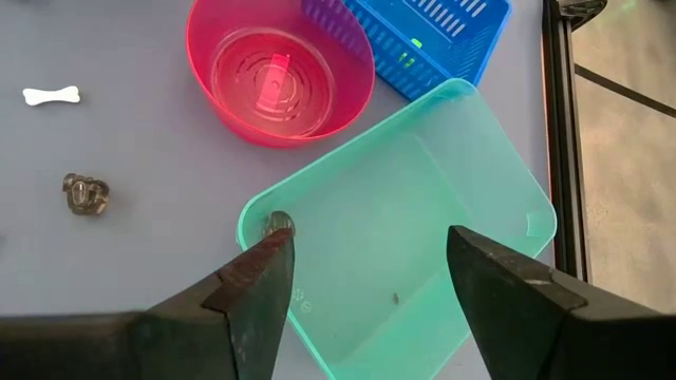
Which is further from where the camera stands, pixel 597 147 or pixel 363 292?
pixel 597 147

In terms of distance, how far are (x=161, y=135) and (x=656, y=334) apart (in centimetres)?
23.3

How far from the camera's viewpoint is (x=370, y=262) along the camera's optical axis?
24.5 centimetres

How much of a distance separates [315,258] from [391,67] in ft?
0.511

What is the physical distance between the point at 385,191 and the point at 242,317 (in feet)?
0.683

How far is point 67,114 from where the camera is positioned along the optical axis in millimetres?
197

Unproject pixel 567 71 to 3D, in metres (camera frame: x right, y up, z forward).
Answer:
(0.247, 0.127, 0.362)

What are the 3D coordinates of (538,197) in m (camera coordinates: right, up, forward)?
(0.140, -0.005, 0.236)

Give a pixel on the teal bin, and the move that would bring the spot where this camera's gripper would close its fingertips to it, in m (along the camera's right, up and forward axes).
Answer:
[424, 243], offset (0.058, -0.023, 0.157)

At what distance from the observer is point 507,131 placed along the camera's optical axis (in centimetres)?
33.2

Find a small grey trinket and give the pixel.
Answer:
(277, 224)

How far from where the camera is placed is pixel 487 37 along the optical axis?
0.902 ft

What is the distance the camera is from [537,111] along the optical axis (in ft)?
1.163

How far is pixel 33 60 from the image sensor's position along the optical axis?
0.647 feet

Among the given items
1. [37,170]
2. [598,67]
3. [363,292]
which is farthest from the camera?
[598,67]

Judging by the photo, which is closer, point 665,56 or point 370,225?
point 370,225

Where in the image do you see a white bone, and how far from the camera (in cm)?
(53, 95), 19.4 cm

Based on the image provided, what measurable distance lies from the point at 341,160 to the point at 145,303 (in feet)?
0.467

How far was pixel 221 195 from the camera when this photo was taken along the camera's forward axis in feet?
0.717

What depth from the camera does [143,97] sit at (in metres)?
0.215
